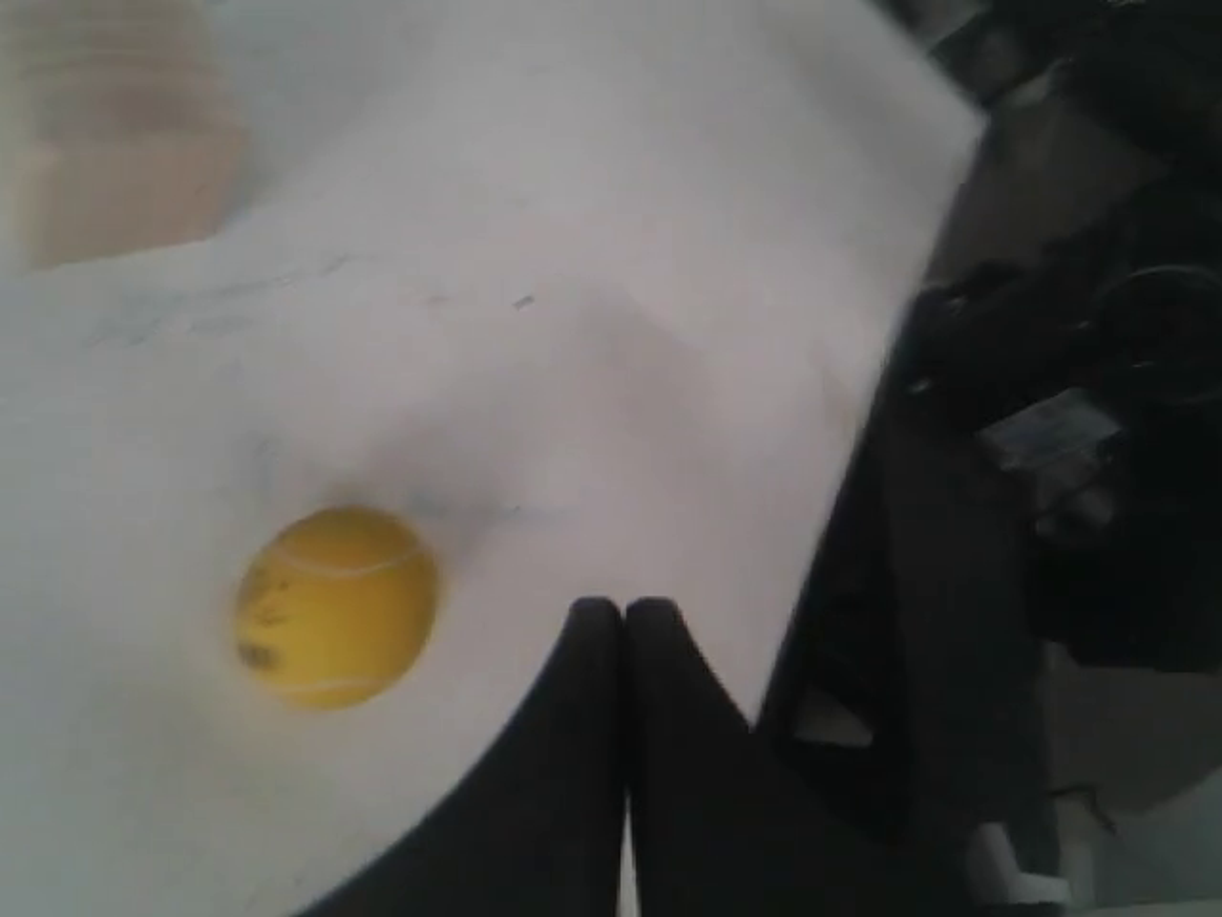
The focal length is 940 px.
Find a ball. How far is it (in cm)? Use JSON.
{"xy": [333, 606], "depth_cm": 26.7}
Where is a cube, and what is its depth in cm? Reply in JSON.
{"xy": [115, 153], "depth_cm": 28.9}
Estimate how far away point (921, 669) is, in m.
0.494
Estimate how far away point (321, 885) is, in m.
0.279
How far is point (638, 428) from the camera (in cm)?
41.9
